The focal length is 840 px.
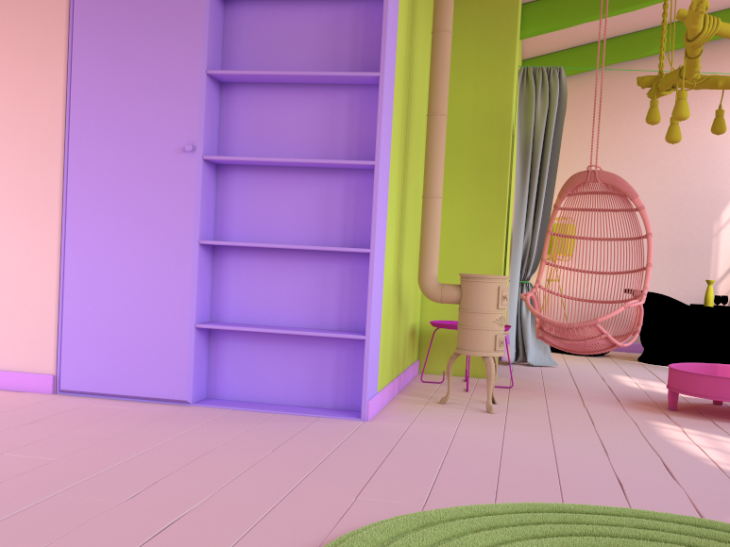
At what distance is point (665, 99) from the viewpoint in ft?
30.9

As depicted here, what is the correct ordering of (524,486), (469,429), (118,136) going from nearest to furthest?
(524,486) → (469,429) → (118,136)

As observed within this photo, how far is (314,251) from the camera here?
481 cm

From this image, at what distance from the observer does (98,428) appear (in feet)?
13.1

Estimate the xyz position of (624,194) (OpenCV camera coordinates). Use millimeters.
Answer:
(1846, -559, 5966)

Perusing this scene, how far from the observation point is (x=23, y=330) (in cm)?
489

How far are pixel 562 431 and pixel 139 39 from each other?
3194mm

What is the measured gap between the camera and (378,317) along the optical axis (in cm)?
471

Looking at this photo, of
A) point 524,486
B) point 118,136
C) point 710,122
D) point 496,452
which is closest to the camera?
point 524,486

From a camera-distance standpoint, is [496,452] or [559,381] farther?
[559,381]

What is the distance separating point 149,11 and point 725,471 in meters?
3.81

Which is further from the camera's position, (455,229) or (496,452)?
(455,229)

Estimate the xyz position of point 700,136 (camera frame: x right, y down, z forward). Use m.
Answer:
(3.73, -1.53, 9.35)

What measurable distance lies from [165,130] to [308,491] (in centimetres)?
245

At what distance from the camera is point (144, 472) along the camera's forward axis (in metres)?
3.23

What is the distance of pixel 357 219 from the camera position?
4.76 m

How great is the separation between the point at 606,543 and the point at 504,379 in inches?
161

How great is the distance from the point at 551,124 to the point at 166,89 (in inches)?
164

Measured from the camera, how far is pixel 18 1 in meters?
4.89

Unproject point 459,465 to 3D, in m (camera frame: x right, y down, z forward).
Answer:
(0.41, 0.84, 3.63)

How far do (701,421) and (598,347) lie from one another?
0.90 metres

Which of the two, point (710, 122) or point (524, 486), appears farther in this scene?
point (710, 122)

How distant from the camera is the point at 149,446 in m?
3.67
